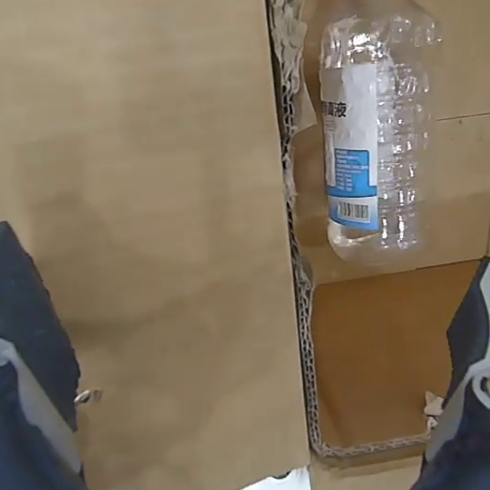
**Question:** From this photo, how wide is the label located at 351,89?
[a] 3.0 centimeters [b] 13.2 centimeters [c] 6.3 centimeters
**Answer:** [a]

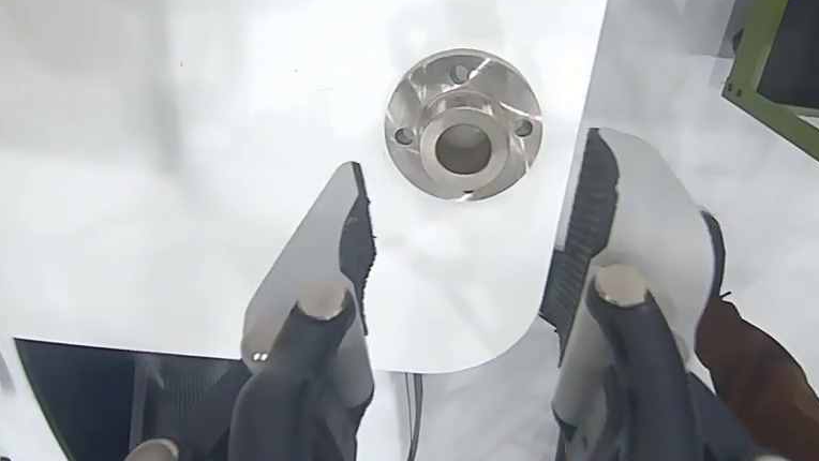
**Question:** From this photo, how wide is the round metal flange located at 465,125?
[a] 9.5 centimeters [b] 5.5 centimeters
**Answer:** [b]

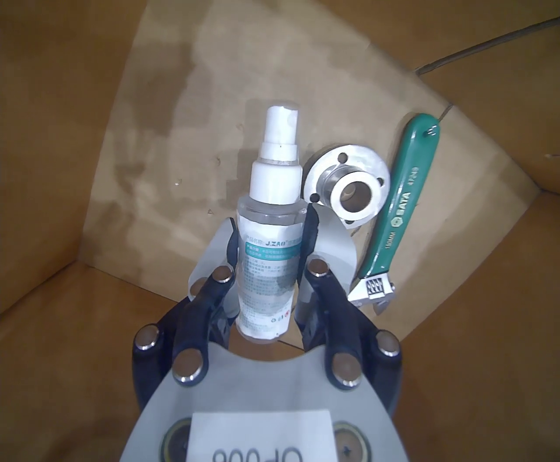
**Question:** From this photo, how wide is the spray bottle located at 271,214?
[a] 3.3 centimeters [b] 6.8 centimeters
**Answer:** [a]

